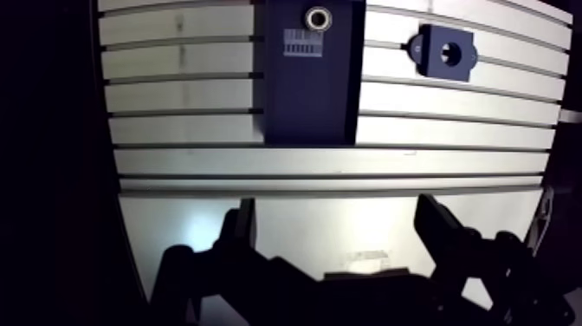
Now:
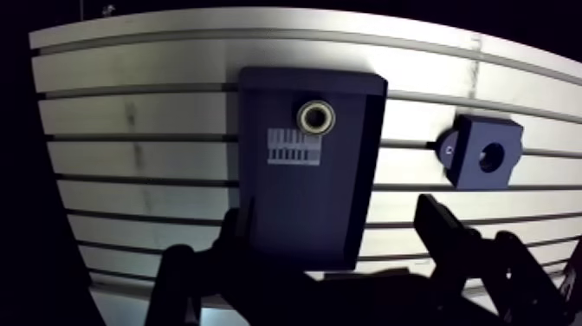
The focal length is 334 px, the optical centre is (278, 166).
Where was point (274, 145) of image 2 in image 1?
[289, 41]
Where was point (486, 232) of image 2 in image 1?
[460, 128]
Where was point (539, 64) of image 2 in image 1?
out of view
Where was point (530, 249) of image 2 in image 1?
[503, 152]
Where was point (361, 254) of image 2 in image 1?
[358, 140]
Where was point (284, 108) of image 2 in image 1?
[295, 12]
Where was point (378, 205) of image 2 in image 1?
[366, 94]
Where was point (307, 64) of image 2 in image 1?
out of view
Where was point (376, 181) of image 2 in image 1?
[364, 73]
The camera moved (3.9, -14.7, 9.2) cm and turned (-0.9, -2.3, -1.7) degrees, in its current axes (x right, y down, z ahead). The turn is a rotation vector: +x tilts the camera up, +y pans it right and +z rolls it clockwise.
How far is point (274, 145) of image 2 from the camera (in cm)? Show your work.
Same point in image 1: (289, 41)
Lens distortion: too large to triangulate
Depth ≈ 31.3 cm
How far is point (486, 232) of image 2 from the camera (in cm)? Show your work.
Same point in image 1: (460, 128)
Lens distortion: too large to triangulate
Depth ≈ 37.2 cm
